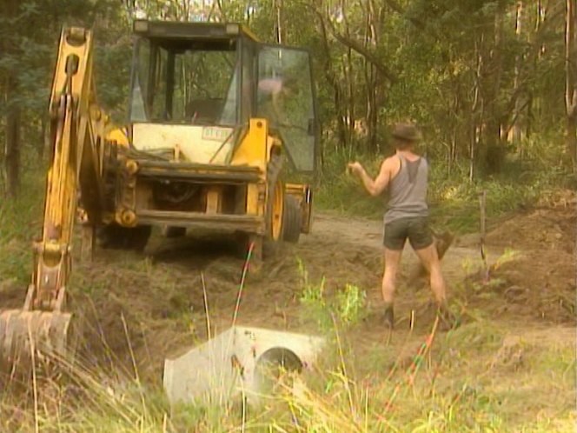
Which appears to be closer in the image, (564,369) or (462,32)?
(564,369)

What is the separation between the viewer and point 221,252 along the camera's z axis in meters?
10.3

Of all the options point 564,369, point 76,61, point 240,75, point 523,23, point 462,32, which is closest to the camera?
point 564,369

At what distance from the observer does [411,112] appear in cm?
2192

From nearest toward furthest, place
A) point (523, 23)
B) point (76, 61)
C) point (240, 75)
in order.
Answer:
point (76, 61)
point (240, 75)
point (523, 23)

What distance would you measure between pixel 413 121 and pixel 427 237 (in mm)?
15172

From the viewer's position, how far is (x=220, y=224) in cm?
905

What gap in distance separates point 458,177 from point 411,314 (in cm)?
1142

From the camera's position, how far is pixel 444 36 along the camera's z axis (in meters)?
17.7

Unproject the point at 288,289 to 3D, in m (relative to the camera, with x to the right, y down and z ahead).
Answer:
(0.00, 0.69, 8.45)

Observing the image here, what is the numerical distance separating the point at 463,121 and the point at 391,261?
497 inches

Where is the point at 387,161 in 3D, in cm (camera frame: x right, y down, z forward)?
(78, -43, 703)

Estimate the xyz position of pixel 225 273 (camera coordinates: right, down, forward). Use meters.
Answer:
(-0.64, 0.58, 9.07)

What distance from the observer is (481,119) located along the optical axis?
60.0ft

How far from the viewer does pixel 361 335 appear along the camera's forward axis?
22.0 feet

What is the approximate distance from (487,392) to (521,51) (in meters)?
14.8

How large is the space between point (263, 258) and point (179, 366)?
3705mm

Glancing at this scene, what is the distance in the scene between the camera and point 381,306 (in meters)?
7.43

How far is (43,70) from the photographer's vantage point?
35.9ft

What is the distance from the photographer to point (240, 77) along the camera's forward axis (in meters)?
9.84

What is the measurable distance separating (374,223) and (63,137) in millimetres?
11122

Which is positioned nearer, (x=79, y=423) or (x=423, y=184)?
(x=79, y=423)

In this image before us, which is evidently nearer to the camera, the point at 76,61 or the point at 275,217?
the point at 76,61
